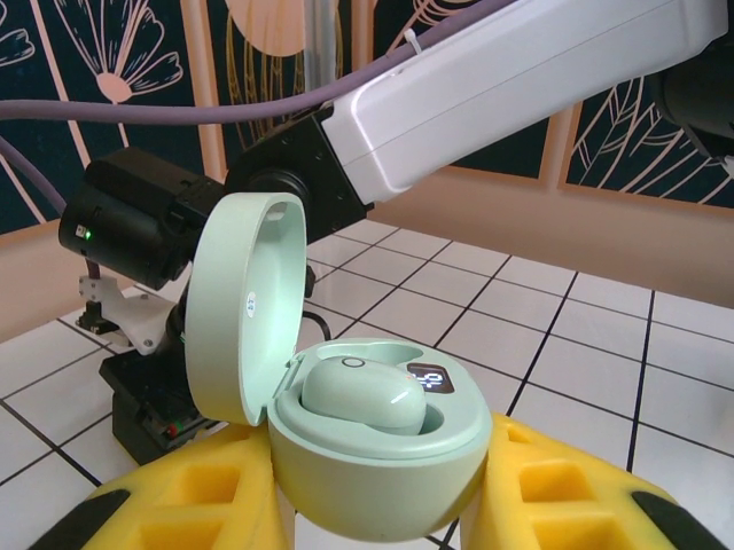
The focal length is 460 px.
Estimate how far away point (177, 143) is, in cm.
63.4
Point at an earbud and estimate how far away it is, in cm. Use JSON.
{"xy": [373, 394], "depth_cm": 7.0}
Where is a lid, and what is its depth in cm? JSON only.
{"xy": [256, 232], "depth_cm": 6.6}
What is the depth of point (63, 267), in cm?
53.9
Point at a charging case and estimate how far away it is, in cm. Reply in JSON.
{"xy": [373, 486], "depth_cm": 6.3}
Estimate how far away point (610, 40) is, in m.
0.20
